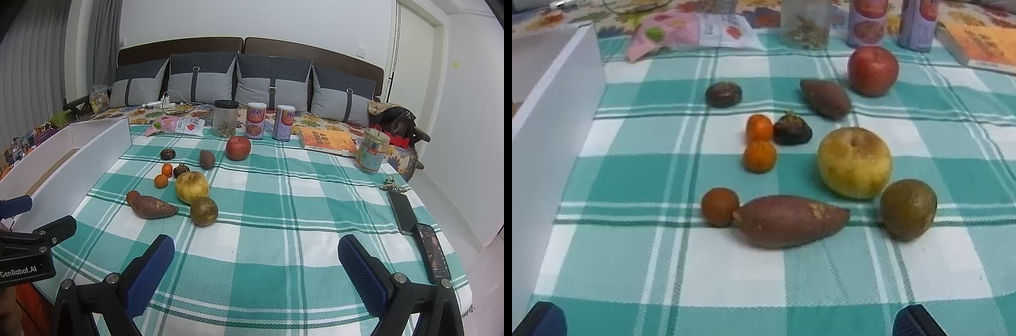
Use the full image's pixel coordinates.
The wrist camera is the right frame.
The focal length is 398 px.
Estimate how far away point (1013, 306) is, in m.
0.244
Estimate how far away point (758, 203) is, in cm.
29.7
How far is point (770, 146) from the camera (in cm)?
37.2
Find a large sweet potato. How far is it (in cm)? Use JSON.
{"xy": [790, 221], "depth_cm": 28.9}
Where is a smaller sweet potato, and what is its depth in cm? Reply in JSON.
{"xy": [825, 97], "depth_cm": 42.7}
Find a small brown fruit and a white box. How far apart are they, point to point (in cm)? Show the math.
Small brown fruit: at (719, 207), depth ~ 31.8 cm
White box: at (553, 128), depth ~ 34.5 cm
Offset across the image ~ 17.3 cm
Depth offset = 34.5 - 31.8 = 2.7 cm
Straight-line distance = sqrt(offset across the image**2 + depth offset**2) = sqrt(17.3**2 + 2.7**2) = 17.5 cm
